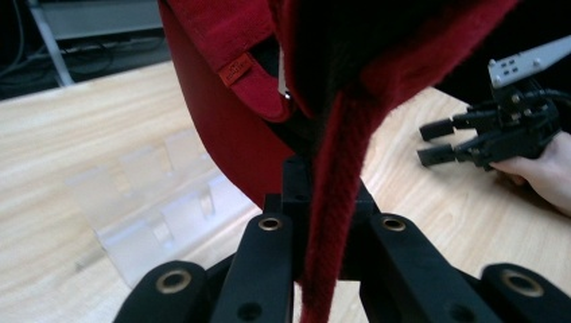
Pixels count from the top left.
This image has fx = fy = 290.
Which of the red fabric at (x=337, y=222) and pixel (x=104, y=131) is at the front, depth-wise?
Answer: the red fabric at (x=337, y=222)
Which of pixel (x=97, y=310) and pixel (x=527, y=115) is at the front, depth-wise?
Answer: pixel (x=97, y=310)
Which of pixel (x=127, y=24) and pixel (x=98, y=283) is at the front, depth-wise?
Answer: pixel (x=98, y=283)
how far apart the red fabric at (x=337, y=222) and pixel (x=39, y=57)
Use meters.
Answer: ~2.073m
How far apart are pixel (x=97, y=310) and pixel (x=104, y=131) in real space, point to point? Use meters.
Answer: ~0.214m
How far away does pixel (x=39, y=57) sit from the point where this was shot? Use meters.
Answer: ~1.540m
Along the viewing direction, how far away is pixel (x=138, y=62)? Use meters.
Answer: ~1.781m
